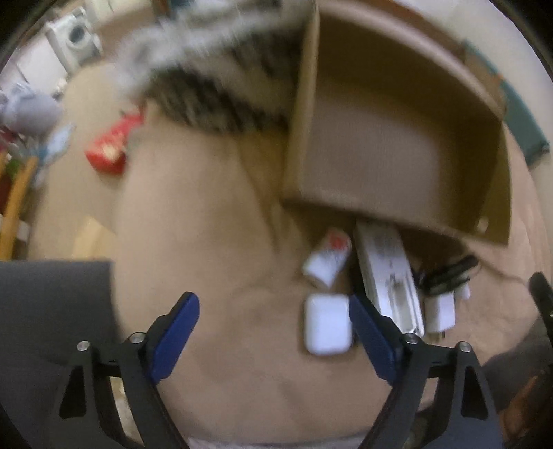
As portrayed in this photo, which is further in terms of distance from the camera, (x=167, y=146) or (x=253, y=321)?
(x=167, y=146)

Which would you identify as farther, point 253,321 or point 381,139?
point 381,139

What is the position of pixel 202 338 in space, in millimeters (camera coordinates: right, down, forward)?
(-66, 96, 172)

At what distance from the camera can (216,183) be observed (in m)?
0.21

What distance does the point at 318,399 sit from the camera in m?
0.16

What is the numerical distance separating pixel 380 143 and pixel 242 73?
17.8cm

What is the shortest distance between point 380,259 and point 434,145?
206mm

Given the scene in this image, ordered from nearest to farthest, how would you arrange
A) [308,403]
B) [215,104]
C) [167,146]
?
[308,403]
[215,104]
[167,146]

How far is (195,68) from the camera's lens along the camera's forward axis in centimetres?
16.4

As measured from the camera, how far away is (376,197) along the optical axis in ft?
0.73

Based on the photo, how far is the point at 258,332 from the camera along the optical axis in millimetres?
179

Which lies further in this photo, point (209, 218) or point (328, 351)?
point (209, 218)

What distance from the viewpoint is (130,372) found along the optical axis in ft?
0.15

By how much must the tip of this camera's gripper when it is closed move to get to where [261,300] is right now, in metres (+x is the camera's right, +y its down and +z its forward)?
(-0.011, 0.025, 0.056)

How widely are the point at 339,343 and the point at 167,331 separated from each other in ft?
0.49

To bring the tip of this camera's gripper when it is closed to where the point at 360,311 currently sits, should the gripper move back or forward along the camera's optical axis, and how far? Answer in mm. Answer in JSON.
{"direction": "back", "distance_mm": 40}

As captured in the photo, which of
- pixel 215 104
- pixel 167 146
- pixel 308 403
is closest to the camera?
pixel 308 403

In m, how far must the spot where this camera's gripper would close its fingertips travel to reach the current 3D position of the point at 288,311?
0.07

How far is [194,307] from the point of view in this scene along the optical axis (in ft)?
0.32

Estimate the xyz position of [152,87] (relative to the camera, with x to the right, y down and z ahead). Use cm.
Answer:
(-14.6, -17.8, 17.9)

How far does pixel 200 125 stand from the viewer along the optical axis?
0.22 m

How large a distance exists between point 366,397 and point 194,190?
0.966 ft

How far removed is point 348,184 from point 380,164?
0.174ft

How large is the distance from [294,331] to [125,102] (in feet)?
1.14

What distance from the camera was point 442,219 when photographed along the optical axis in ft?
0.74

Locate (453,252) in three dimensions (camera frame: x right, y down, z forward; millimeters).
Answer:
(252, 25, 221)

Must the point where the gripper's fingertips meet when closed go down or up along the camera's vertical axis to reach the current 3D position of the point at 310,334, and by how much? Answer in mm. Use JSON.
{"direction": "down", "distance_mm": 55}
